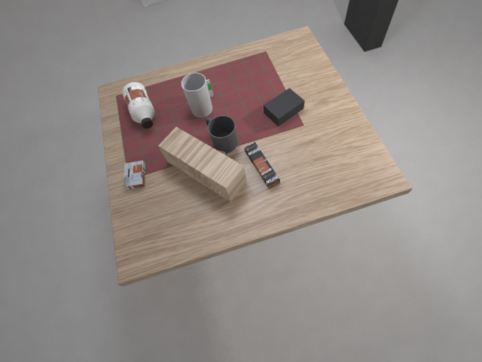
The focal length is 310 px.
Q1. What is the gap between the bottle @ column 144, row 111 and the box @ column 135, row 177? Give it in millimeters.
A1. 100

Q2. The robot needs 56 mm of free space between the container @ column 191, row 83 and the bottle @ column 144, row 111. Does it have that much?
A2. yes

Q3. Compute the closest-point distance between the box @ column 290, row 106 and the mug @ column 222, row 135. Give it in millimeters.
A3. 108

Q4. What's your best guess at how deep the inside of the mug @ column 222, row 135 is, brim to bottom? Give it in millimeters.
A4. 71

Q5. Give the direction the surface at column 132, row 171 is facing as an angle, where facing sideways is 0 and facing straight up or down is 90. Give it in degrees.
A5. 90

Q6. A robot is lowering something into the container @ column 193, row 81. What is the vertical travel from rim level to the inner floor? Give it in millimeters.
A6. 106

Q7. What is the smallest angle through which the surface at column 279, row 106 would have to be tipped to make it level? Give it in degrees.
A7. 0

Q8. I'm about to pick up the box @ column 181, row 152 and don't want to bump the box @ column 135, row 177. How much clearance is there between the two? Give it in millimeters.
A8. 62

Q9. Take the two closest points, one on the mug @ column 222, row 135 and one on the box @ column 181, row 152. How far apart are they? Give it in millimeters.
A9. 29

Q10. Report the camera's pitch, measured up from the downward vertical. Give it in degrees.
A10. 28

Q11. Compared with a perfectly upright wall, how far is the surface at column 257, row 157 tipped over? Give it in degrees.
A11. 90

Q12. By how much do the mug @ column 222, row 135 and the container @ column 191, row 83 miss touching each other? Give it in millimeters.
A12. 50

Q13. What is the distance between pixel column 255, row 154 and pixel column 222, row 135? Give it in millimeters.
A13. 120

